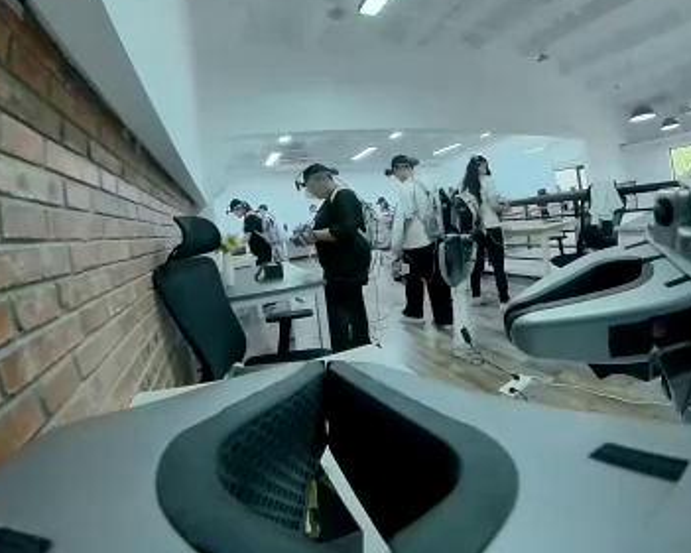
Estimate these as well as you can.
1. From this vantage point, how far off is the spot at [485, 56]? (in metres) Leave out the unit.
3.345
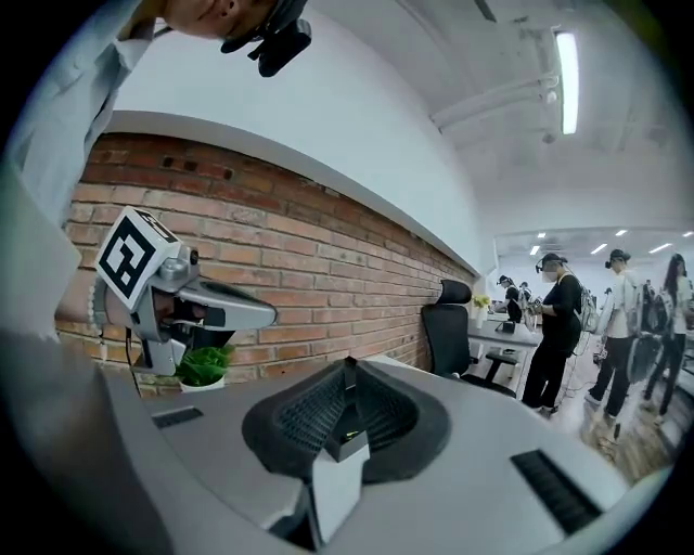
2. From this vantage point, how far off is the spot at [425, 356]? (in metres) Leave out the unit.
1.183
